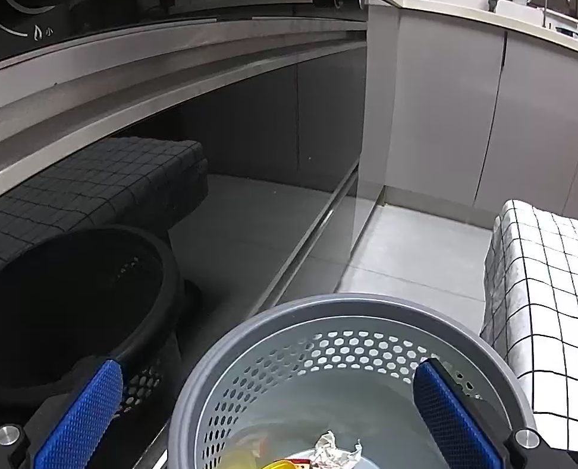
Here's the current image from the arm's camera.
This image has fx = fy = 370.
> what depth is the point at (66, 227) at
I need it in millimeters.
Roughly 172 millimeters
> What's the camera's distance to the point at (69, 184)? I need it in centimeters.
Roughly 16 centimeters
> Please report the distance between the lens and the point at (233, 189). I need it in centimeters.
Roughly 32 centimeters
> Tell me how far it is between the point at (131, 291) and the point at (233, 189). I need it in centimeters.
Roughly 13 centimeters
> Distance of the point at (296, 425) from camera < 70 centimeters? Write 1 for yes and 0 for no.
1
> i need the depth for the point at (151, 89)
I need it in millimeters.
Roughly 198 millimeters
